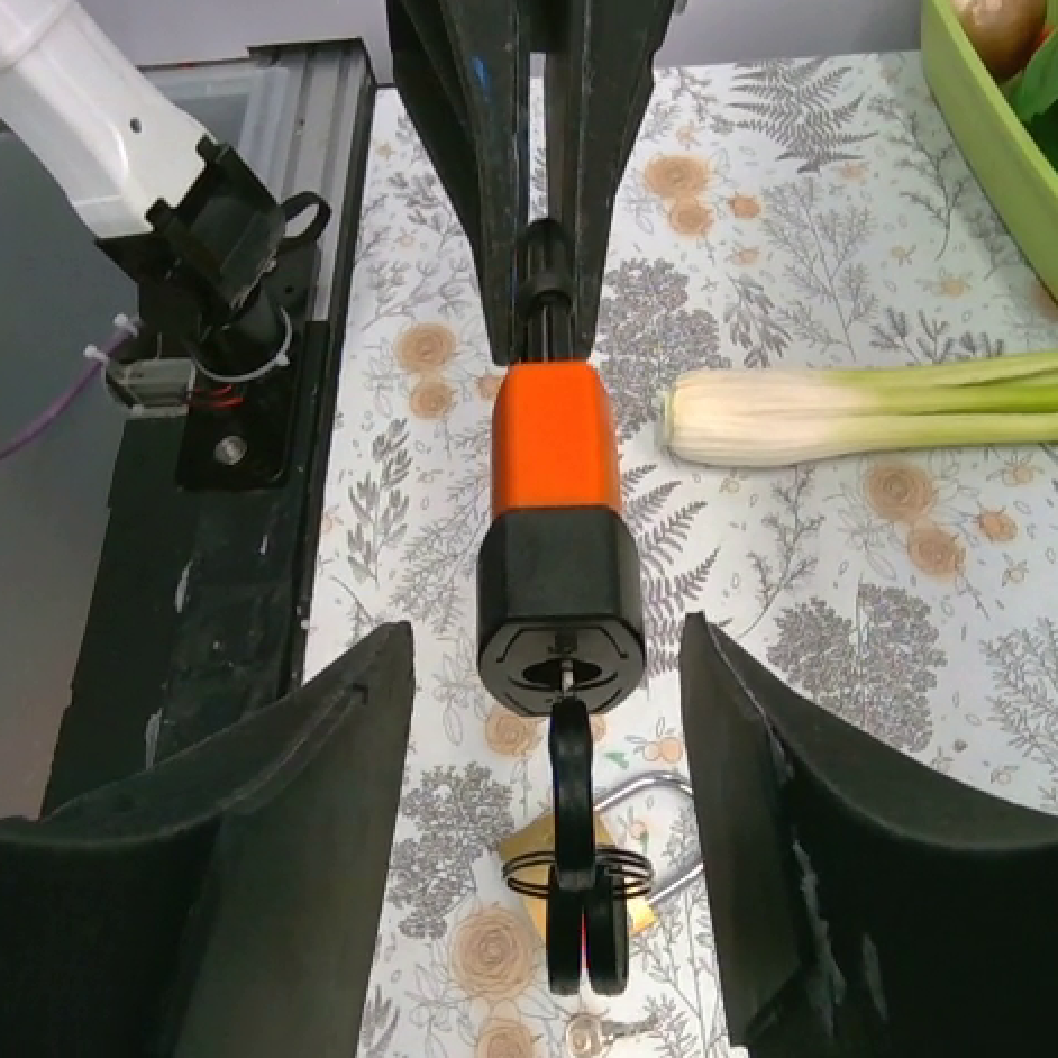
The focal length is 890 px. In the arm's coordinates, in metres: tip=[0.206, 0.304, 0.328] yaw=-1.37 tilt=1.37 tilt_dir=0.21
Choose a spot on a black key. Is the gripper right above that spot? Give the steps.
Black key: at (573, 767)
Where the gripper would land: (547, 642)
Error right in the picture ≈ 0.006 m
Error up in the picture ≈ -0.028 m
Picture right, in the arm's axes = (cos(yaw), sin(yaw)) = (cos(-1.37), sin(-1.37)) = (0.199, -0.980)
Picture up, in the arm's axes = (-sin(yaw), cos(yaw)) = (0.980, 0.199)
Move = error right × picture right + error up × picture up = 0.006 × (0.199, -0.980) + (-0.028) × (0.980, 0.199) = (-0.026, -0.011) m
New position = tip + move = (0.206, 0.304) + (-0.026, -0.011) = (0.180, 0.293) m
Distance to move = √((-0.026)² + (-0.011)²) = 0.028 m
Lined up (within 0.02 m)? 0.028 ≥ 0.02, so no
